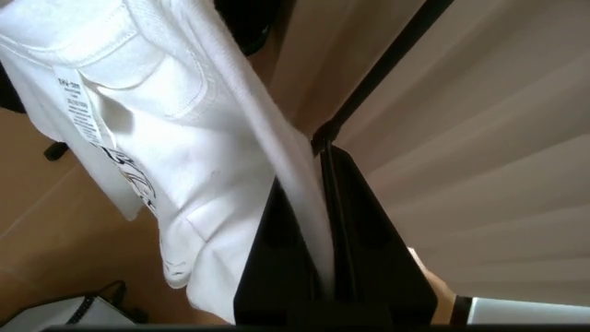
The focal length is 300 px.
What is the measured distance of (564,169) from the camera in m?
0.62

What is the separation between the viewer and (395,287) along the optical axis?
7.4cm

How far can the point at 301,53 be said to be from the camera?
0.82 meters

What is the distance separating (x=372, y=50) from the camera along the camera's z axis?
66.6 cm

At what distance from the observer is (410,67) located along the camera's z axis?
66.1cm

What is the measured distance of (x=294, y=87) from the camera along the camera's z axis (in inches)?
38.13

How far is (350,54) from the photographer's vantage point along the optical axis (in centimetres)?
72.5
